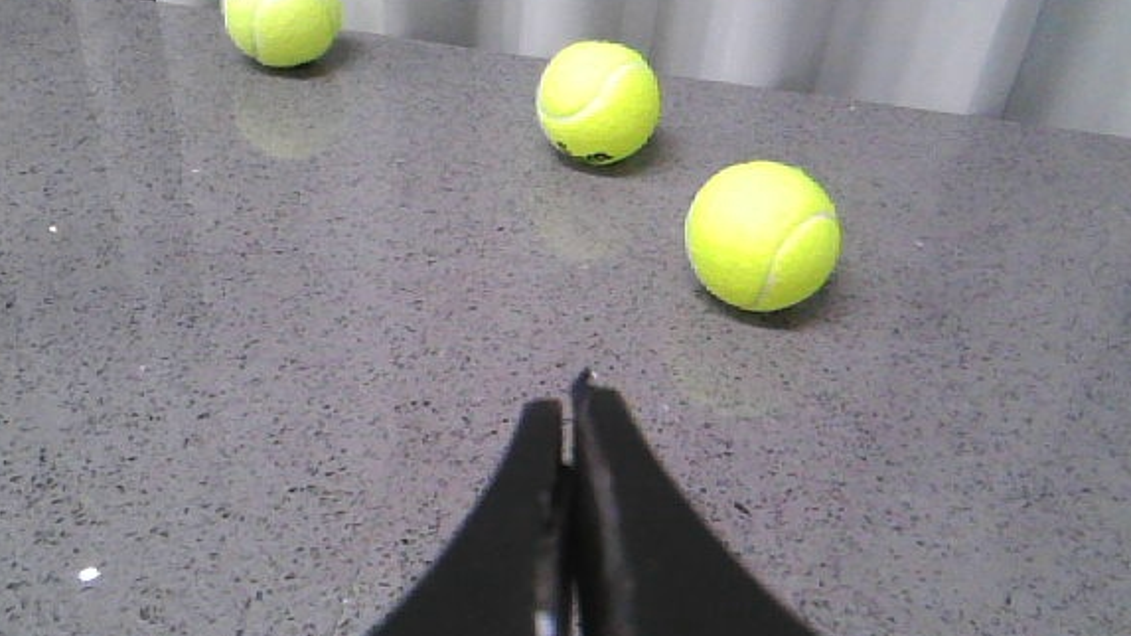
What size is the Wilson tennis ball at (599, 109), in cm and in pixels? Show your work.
Actual size: about 6.5 cm
Opposite edges: (599, 42), (599, 164)
Apparent size = 164 - 42 = 122 px
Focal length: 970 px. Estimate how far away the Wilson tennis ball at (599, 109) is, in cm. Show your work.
Distance from the camera = focal length * actual size / apparent size = 970 * 6.5 / 122 = 51.7 cm
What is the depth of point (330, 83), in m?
0.593
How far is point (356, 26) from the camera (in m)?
0.665
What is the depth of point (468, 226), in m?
0.475
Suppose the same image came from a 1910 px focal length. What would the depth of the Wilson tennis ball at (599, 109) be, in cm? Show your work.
Distance from the camera = focal length * actual size / apparent size = 1910 * 6.5 / 122 = 101.8 cm
